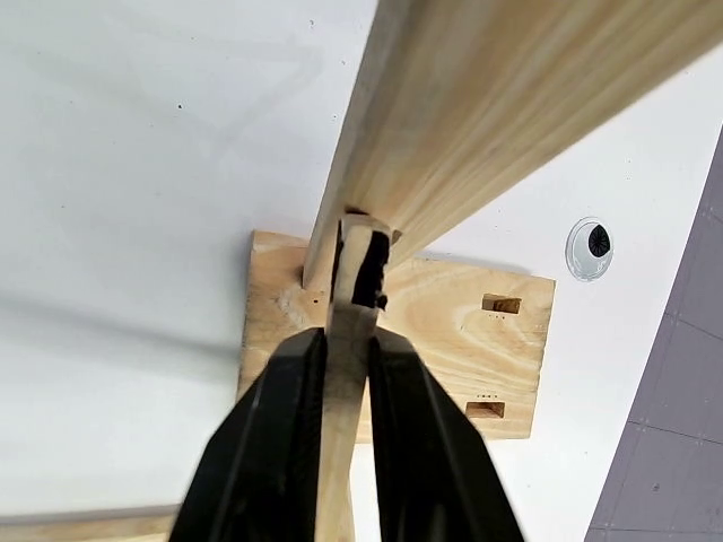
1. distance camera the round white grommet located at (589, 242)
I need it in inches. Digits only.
11.6
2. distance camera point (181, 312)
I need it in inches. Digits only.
8.1
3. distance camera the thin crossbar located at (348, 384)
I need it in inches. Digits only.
3.7
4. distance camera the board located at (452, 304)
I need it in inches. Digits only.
8.2
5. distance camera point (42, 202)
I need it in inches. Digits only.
7.0
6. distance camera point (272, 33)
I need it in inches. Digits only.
7.8
